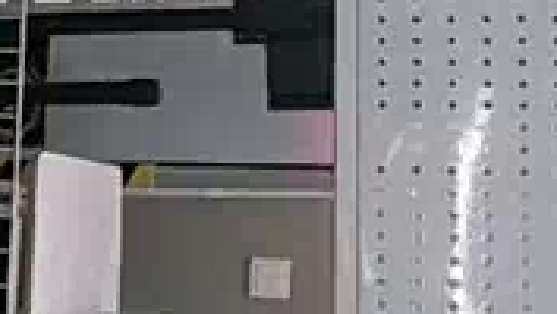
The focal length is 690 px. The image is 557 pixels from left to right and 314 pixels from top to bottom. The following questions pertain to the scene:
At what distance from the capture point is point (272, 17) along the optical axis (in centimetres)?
143.9

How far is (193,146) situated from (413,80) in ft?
5.72

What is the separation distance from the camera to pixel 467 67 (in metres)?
0.51

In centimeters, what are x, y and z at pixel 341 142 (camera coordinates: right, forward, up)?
(4.3, 50.8, 1.1)

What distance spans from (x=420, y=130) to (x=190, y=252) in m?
1.75

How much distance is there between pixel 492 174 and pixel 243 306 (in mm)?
1726

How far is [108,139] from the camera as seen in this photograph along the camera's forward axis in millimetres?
2235

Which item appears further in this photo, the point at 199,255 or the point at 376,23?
the point at 199,255

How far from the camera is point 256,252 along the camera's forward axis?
7.099 ft

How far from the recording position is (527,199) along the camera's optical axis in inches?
19.86

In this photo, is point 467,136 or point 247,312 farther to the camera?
point 247,312

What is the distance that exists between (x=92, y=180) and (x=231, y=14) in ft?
1.53

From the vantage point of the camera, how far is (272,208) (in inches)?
85.66

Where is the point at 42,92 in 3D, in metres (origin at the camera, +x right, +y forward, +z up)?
(-0.619, 1.721, 0.169)

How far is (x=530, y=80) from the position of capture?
0.51 metres

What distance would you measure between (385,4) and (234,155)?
1709mm

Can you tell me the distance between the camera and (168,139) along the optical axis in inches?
87.48

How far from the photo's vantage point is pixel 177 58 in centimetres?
224.3

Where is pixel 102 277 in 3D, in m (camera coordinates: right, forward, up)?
(-0.409, 1.546, -0.280)

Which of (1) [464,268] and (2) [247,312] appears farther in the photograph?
(2) [247,312]

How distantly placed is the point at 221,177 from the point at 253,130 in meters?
0.18
